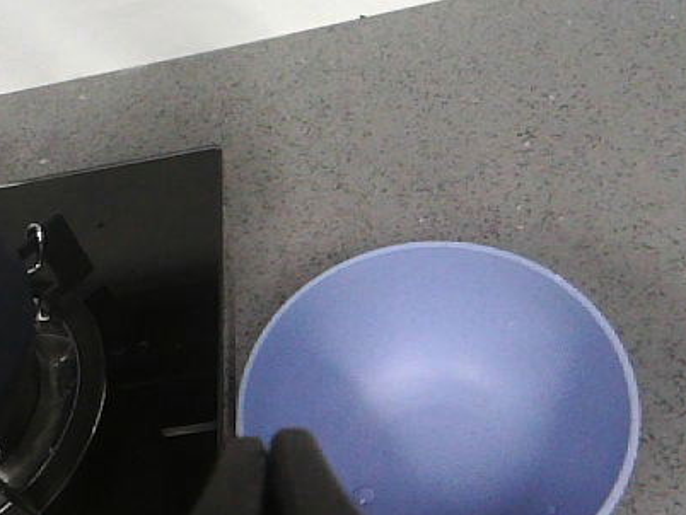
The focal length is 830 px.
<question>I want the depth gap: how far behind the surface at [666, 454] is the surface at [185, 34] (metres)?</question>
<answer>Estimated 0.22 meters.</answer>
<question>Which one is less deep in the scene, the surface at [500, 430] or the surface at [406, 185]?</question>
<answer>The surface at [500, 430] is closest.</answer>
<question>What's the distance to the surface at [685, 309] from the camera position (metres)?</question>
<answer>Roughly 0.41 meters.</answer>
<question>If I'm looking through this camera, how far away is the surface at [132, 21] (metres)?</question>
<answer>Depth: 0.57 meters.</answer>
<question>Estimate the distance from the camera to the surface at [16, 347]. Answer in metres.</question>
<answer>The surface at [16, 347] sits about 0.36 meters away.</answer>
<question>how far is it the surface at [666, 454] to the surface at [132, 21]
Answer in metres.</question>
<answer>That's roughly 0.43 meters.</answer>
